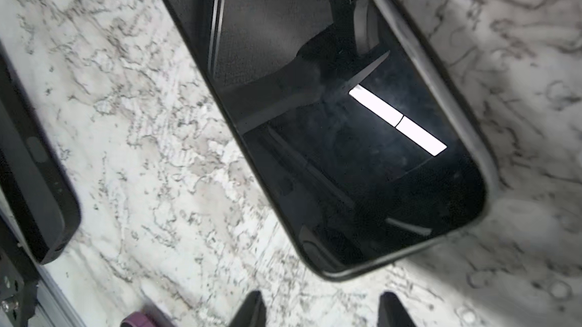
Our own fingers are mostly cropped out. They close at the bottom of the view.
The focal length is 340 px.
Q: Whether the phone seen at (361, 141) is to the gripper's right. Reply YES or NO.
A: YES
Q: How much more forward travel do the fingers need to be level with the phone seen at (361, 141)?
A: It's 2.1 centimetres.
